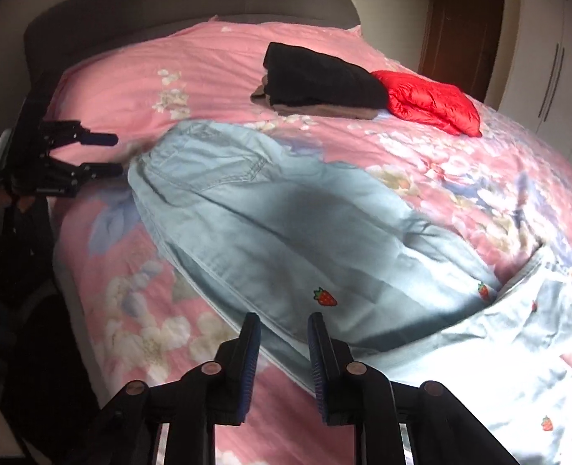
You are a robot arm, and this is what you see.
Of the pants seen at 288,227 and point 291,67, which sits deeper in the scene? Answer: point 291,67
